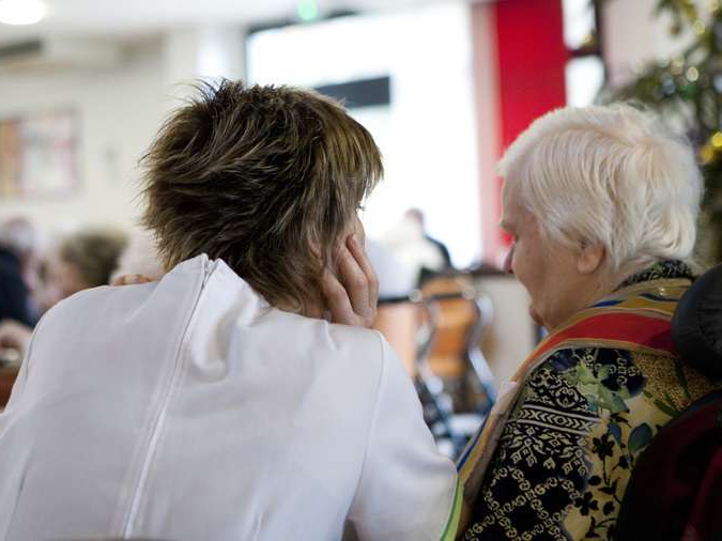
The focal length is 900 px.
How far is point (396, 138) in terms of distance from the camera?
7.93m

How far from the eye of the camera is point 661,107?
3.48 m

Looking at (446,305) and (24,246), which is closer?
(24,246)

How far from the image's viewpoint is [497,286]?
20.8 ft

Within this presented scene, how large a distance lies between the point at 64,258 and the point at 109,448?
8.64 feet

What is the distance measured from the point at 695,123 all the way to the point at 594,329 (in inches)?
101

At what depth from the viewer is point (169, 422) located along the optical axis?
875 mm

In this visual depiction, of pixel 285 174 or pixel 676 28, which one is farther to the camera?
pixel 676 28

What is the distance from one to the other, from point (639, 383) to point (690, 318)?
0.17 m

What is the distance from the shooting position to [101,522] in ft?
2.82

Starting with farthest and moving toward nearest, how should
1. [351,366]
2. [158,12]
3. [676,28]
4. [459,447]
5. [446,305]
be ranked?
[158,12] → [446,305] → [459,447] → [676,28] → [351,366]

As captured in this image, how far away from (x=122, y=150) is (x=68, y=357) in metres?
8.42

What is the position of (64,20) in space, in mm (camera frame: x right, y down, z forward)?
(-2570, -2168, 7694)

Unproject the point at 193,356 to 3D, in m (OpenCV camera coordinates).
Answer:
(-0.17, 0.09, 0.89)

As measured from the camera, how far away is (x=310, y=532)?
892 mm

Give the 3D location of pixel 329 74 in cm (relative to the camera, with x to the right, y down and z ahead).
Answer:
(-29, -182, 828)

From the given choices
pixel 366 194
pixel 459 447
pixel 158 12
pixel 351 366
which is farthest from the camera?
pixel 158 12

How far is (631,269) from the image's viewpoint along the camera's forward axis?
1.42 m

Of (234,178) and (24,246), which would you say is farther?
(24,246)

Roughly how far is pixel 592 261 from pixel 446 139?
6416mm

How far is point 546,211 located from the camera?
4.67 feet

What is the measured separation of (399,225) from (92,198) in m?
3.92

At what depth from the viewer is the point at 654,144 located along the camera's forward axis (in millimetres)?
1417
